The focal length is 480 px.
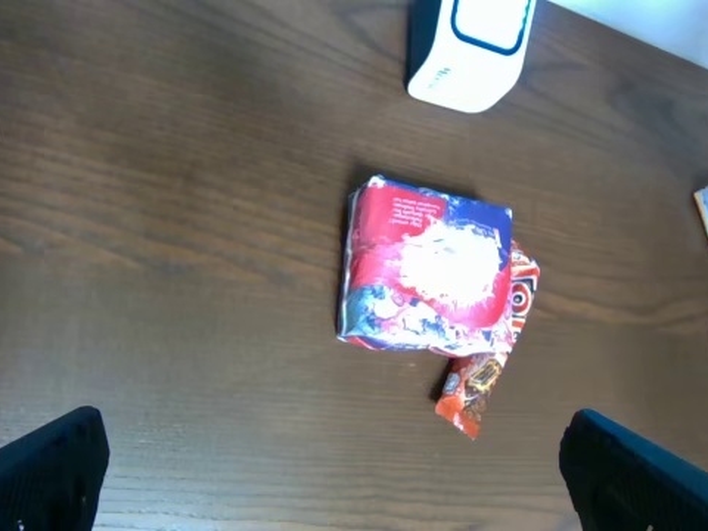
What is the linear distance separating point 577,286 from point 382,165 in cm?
23.8

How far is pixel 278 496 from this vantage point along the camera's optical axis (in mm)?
341

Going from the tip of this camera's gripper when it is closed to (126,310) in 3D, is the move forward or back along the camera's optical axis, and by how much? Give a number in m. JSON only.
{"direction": "forward", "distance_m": 0.222}

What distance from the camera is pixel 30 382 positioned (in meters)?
0.288

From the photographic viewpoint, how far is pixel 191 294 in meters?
0.336

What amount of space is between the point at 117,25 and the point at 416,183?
26.6cm

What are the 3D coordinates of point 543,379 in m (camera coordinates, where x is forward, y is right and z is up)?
(0.455, 0.177, -0.107)

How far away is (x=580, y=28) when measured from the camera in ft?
1.804

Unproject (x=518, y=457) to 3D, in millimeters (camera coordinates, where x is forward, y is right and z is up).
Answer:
(431, 146, -171)

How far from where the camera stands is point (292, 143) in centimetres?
38.6

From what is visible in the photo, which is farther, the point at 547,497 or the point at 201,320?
the point at 547,497

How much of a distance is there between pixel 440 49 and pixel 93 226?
29.6 centimetres

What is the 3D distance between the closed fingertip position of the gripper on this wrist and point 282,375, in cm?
26.9

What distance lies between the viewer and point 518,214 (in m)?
0.473

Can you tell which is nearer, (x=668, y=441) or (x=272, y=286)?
(x=272, y=286)

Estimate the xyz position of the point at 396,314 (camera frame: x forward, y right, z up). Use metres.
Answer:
(0.335, 0.029, -0.034)

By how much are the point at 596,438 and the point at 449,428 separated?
0.340 m

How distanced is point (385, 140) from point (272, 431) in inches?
10.14

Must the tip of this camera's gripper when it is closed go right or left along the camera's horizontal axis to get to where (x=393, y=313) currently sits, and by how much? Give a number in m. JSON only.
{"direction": "right", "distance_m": 0.032}

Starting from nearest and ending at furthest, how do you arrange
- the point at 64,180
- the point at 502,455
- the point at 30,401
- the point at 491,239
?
the point at 30,401
the point at 64,180
the point at 491,239
the point at 502,455

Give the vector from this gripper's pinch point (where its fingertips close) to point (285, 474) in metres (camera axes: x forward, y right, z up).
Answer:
(0.250, -0.045, -0.118)

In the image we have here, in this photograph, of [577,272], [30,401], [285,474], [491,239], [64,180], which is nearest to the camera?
[30,401]

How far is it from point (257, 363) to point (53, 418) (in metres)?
0.134

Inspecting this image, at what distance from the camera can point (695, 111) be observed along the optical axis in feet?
2.022

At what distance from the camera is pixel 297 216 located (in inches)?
14.87

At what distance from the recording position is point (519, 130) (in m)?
0.490
